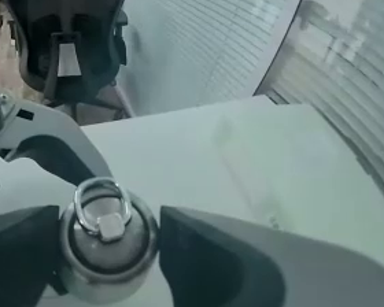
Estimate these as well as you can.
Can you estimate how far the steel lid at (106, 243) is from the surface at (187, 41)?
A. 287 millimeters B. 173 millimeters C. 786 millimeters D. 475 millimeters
C
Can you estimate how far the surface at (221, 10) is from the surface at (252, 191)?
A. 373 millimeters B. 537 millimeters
B
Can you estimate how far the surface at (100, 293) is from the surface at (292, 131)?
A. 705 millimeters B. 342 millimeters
B
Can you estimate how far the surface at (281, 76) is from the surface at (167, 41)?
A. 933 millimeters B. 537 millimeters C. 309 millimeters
B
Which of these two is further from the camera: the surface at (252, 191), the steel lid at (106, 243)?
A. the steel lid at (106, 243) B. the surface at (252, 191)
B
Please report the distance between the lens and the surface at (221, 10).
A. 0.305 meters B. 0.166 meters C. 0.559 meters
C
